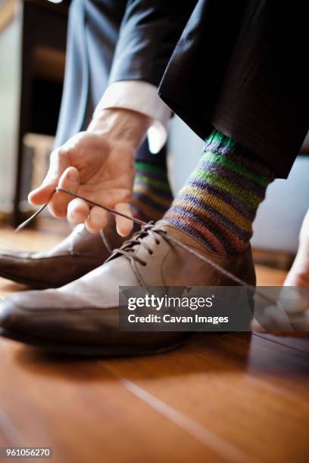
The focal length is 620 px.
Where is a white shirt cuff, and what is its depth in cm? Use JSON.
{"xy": [140, 104], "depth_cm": 72.5}
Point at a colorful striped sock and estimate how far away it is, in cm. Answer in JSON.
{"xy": [222, 196], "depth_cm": 58.7}
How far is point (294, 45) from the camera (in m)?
0.55
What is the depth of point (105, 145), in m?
0.70
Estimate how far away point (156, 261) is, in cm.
56.9
